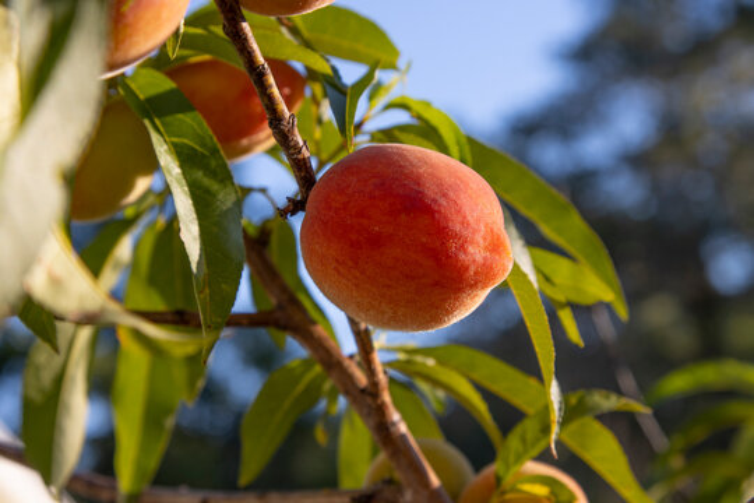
| depth reading for the peach @ column 404, row 236 | 0.37 meters. |
| distance camera to the green leaf @ column 151, row 368 | 0.55 meters. |
| more distant: pixel column 25, row 227 or pixel column 31, row 390 | Pixel column 31, row 390. |
| distance from the peach @ column 404, row 236 to the green leaf @ column 151, row 368 | 0.22 meters. |
| depth of pixel column 261, row 429 | 0.51 meters. |
| sensor-to-pixel column 472, row 270 distance | 0.37 meters. |
